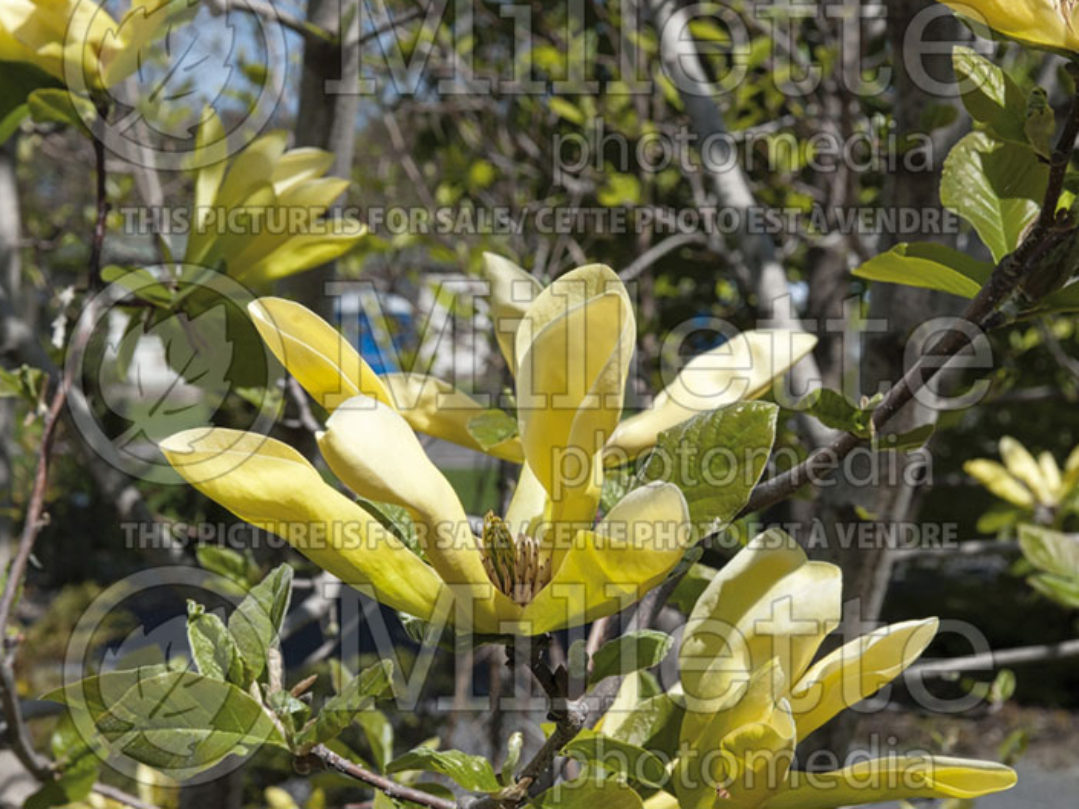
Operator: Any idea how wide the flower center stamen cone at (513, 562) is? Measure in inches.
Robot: 0.5 inches
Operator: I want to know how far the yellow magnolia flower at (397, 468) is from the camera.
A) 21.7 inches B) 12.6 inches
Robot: B
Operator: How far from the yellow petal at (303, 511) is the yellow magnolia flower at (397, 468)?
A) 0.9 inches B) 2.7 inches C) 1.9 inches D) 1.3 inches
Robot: A
